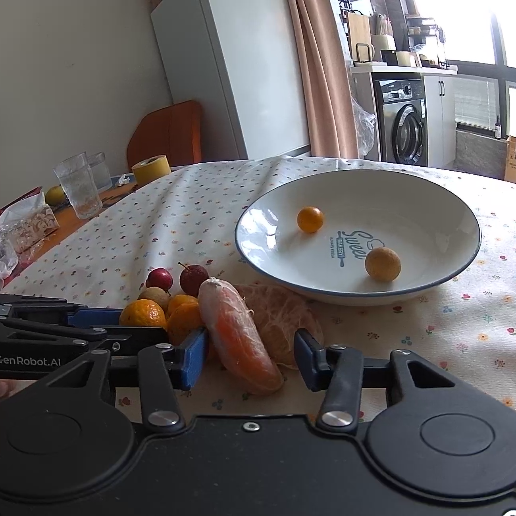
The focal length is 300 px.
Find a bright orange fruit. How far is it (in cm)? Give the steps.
Pixel: (310, 219)
Endpoints: (306, 233), (313, 206)
Span in pixels = √((313 − 306)² + (233 − 206)²) = 28 px
Actual span ≈ 2.6 cm
Depth = focal length × actual span ÷ span in pixels = 300 × 2.6 ÷ 28 = 27.9 cm
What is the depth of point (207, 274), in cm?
25.0
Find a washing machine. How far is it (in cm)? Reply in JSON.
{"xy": [403, 119], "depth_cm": 145.5}
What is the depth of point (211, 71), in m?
0.925
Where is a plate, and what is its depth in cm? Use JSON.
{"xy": [441, 222], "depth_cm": 22.2}
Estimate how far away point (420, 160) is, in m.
1.703
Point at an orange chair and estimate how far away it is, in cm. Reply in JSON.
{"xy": [167, 133], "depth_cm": 116.1}
